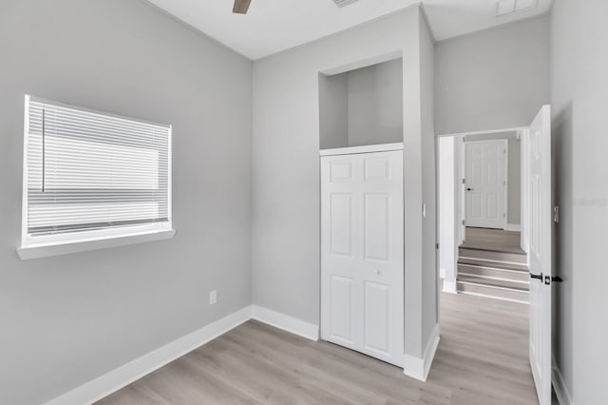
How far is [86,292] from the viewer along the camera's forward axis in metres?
1.97

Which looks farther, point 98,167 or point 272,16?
point 272,16

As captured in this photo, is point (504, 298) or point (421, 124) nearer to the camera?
point (421, 124)

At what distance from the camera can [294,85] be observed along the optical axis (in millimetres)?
3002

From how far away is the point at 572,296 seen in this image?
1.82 meters

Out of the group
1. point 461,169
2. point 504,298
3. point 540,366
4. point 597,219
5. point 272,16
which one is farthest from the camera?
point 461,169

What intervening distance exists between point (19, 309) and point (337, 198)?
93.3 inches

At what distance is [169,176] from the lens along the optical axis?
247cm

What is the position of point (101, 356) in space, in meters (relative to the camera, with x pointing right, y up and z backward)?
(-1.45, -1.10, -2.04)

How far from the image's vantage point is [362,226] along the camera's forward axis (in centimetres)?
261

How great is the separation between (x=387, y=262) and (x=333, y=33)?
7.19ft

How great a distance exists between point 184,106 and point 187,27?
0.72 m

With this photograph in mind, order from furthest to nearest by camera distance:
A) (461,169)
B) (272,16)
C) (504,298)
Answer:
(461,169) → (504,298) → (272,16)

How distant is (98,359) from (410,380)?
2328 millimetres

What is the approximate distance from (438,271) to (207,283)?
232 centimetres

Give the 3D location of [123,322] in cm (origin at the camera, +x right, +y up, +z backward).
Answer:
(-138, -92, -217)

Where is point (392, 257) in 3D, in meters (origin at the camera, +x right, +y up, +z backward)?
(0.76, -0.47, -2.44)

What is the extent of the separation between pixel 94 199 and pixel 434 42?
3.26 metres

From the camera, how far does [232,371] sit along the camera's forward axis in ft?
7.75

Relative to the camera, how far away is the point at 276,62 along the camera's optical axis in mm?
3123

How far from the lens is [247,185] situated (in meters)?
3.29

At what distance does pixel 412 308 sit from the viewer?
2.34 m
